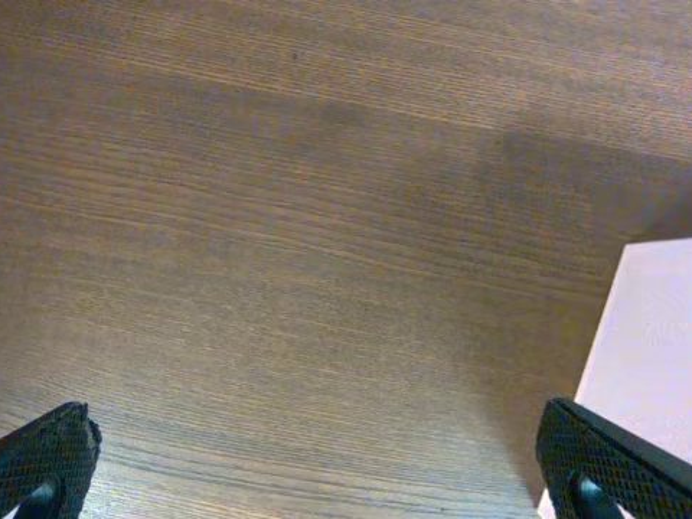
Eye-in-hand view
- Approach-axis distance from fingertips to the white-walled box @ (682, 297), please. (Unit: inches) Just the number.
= 5.5
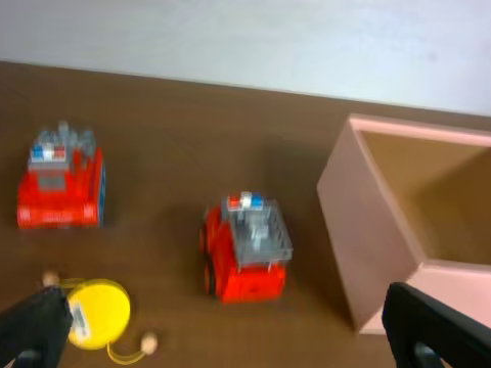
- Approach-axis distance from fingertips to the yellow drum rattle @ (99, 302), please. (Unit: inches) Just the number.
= 4.7
